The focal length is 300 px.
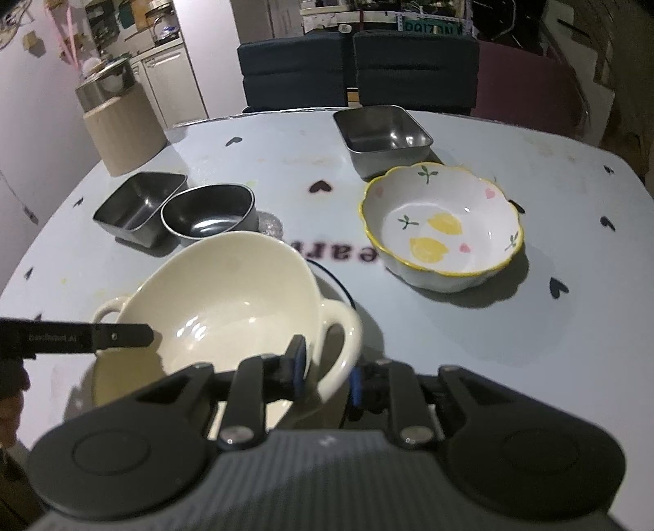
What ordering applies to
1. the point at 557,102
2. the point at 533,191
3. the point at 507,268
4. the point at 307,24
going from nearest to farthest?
the point at 507,268
the point at 533,191
the point at 557,102
the point at 307,24

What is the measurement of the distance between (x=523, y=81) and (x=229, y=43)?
1720 mm

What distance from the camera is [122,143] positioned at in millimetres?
410

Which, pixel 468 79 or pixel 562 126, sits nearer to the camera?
pixel 468 79

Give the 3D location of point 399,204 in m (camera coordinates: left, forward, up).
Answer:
(-0.067, 0.283, 0.072)

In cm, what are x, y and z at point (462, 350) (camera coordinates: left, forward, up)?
(-9.3, 19.4, -5.0)

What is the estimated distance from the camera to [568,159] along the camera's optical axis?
0.327m

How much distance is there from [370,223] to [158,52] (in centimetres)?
236.3

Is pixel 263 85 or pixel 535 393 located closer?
pixel 535 393

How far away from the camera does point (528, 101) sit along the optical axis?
115.7cm

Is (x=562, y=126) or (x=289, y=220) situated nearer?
(x=289, y=220)

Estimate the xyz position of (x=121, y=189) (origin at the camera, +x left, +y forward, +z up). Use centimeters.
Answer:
(28.6, 33.7, 12.4)

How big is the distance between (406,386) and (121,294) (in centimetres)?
29.7

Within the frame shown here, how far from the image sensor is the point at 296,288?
175 millimetres

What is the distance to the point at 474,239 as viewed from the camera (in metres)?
0.251

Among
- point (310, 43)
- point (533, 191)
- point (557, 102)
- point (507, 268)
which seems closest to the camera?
point (507, 268)

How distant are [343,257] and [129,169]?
45.9 cm

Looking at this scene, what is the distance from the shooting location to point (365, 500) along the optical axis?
0.040 meters

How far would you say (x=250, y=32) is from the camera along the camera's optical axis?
1.447 meters

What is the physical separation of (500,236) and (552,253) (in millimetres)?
63

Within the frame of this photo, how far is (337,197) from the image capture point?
30.5cm

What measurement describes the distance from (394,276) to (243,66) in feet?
2.882

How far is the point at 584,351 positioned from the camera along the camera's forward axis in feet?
0.569
